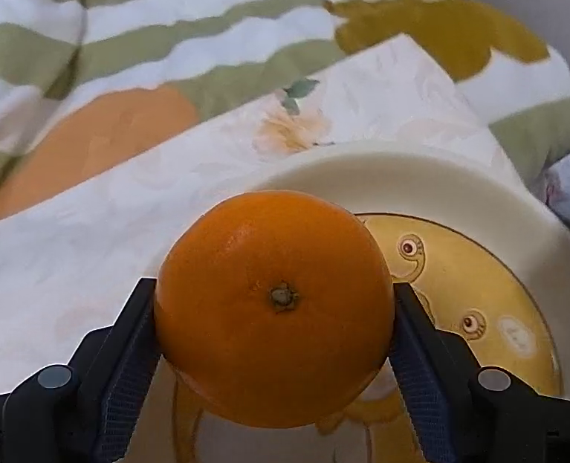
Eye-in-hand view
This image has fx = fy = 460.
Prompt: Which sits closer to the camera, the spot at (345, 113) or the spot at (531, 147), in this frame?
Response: the spot at (345, 113)

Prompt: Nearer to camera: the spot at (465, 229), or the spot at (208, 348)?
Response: the spot at (208, 348)

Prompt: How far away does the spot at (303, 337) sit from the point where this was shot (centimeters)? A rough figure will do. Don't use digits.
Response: nine centimetres

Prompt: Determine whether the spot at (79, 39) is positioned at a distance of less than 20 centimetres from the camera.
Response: no

